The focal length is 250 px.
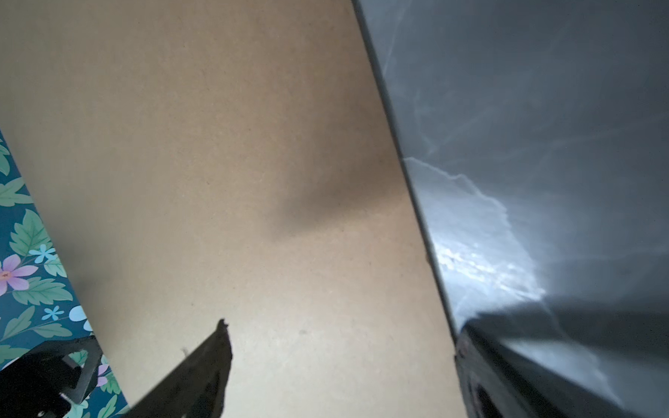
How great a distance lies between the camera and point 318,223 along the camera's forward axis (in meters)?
0.111

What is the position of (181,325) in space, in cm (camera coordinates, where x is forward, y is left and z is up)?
(17.9, 10.5, -7.5)

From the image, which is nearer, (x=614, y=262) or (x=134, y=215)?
(x=614, y=262)

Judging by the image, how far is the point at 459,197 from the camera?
7.7 cm

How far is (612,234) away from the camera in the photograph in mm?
55

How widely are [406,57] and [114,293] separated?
0.876ft

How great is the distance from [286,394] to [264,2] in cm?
18.4

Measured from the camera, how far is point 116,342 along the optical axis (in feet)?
0.765

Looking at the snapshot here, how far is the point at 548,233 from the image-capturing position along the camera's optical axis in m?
0.063

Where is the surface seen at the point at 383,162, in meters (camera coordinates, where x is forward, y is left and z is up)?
(0.091, -0.018, 0.016)

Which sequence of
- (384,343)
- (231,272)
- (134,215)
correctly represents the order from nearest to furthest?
(384,343) < (231,272) < (134,215)

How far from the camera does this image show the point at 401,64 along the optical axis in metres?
0.075

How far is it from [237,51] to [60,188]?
0.730 ft

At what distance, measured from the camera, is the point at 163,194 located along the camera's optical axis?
15.3 cm

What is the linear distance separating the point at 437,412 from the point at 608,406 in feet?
0.199

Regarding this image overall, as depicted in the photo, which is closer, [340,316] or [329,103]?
[329,103]

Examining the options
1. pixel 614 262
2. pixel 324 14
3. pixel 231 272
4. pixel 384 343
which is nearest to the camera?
pixel 614 262

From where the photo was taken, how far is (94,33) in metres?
0.145

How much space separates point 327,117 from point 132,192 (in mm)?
149

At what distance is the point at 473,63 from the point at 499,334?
0.258 ft

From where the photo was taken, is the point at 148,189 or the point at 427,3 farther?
the point at 148,189

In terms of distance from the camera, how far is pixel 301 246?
0.119 m

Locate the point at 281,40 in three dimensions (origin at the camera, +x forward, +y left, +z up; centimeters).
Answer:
(9.6, 2.0, 6.2)
